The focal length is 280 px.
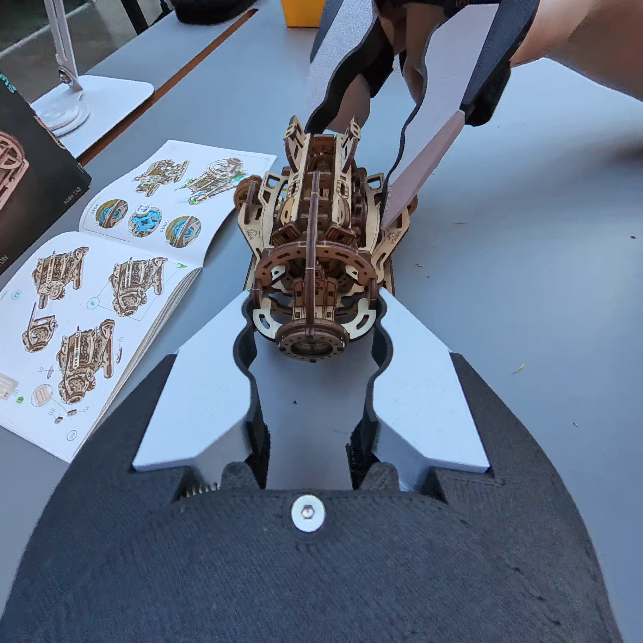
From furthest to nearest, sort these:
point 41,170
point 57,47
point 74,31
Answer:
point 74,31 → point 57,47 → point 41,170

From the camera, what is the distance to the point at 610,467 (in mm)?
152

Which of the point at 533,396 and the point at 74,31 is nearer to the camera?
the point at 533,396

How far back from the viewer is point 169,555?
0.046 m

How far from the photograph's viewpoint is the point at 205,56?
1.374ft

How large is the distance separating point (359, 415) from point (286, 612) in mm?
135

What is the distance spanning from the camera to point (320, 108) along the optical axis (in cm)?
16.3

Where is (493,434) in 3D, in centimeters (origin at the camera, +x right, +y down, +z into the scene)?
(4.0, 2.7, 6.8)

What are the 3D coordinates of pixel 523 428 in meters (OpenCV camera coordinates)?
(0.048, 0.026, 0.070)

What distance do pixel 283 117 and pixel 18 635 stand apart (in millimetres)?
399

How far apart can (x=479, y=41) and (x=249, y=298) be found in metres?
0.154

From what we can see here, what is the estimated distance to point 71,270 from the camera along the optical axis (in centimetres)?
22.6

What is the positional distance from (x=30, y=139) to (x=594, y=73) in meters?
0.454

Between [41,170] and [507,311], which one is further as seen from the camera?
[41,170]

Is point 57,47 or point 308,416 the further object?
point 57,47

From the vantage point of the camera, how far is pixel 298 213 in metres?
0.125

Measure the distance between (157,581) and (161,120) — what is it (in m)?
0.450

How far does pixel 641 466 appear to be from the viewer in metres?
0.151

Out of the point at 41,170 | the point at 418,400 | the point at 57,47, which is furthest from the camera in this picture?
the point at 57,47

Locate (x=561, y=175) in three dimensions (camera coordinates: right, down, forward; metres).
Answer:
(0.208, -0.127, 0.248)

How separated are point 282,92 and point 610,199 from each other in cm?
36.2

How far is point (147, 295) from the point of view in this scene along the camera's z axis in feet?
0.695

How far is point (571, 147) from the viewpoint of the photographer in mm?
264
